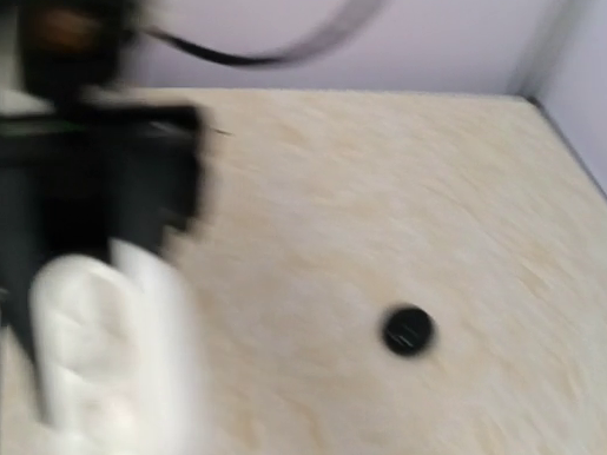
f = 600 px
Which object has the greater depth, point [2, 21] or point [456, 208]? Use a full sentence. Depth comparison of point [2, 21] and point [456, 208]: the farther is point [456, 208].
Please report the distance between the lens and point [512, 66]. Use a full sentence. In camera coordinates, point [512, 66] has a depth of 897 mm.
Determine whether point [336, 420] or point [338, 225] is closer to the camera. Use a full sentence. Of the two, point [336, 420] and point [338, 225], the one nearest the camera is point [336, 420].
Point [509, 354] and point [18, 376]: which is further from the camera? Use a full sentence. Checking point [509, 354] against point [18, 376], the farther from the camera turns out to be point [509, 354].
I need the actual distance from point [336, 420] to point [509, 354], not the on-screen one. Use a full sentence. The segment joining point [336, 420] and point [509, 354] has a length of 186 mm.
